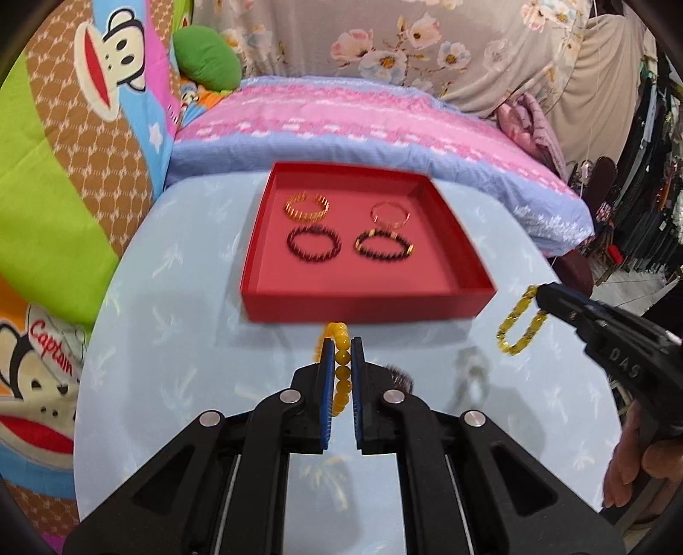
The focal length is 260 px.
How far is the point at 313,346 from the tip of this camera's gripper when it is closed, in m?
0.108

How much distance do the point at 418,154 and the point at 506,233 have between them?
0.240 meters

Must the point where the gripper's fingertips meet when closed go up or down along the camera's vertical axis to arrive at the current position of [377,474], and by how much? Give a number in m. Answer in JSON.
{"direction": "down", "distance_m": 0.120}

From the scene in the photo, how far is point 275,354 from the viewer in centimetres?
22.1

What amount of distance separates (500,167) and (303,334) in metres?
0.661

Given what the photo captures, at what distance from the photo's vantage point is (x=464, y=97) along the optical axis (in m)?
0.970

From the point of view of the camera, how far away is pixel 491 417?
197 mm

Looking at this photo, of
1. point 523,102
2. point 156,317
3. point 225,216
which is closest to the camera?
point 156,317

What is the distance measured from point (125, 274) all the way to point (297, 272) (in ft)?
0.739

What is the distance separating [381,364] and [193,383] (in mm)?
171

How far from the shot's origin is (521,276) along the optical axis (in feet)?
1.081

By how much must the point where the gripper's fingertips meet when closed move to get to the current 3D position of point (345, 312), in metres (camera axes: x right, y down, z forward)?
(0.003, -0.004, 0.099)

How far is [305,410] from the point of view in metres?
0.071

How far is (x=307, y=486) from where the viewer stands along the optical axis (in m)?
0.152

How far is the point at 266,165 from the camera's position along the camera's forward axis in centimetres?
45.5

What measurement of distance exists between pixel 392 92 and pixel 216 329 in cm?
113.7

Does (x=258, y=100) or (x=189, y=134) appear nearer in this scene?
(x=189, y=134)

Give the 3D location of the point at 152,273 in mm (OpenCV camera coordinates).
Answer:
(-225, -4, 254)

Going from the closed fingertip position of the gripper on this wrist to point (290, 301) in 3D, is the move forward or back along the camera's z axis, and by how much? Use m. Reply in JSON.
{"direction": "forward", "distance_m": 0.080}

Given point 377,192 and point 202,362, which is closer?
point 202,362

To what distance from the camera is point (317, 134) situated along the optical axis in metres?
0.477

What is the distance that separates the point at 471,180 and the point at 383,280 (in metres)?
0.403

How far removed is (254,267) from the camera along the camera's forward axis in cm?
24.7

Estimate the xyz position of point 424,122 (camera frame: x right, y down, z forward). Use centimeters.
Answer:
(26.1, -48.8, 69.7)

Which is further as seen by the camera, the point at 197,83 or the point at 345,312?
the point at 197,83

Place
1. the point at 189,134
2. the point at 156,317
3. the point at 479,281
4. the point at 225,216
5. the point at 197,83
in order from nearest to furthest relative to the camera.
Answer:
1. the point at 156,317
2. the point at 479,281
3. the point at 225,216
4. the point at 189,134
5. the point at 197,83

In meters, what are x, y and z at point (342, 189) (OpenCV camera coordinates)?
(0.001, -0.138, 0.397)
